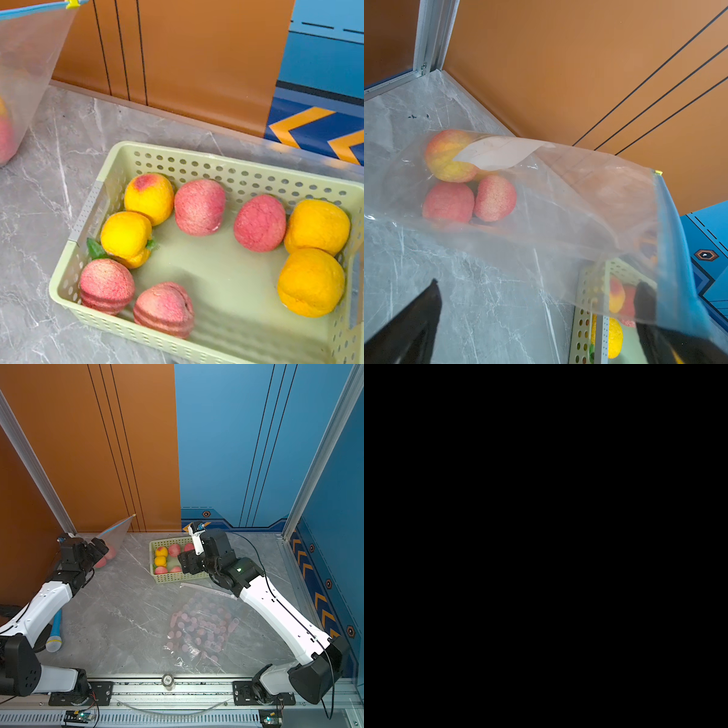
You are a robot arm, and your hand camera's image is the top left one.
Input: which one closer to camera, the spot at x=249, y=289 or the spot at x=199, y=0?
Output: spot at x=249, y=289
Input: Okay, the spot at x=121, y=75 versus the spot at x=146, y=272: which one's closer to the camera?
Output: spot at x=146, y=272
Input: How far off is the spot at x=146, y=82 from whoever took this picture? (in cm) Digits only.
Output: 62.6
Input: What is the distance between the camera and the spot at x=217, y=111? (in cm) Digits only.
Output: 61.2
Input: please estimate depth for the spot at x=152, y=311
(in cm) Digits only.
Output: 35.8
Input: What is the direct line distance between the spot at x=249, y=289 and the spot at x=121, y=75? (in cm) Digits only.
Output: 39.4
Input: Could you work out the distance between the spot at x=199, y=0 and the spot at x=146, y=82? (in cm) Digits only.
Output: 16.0
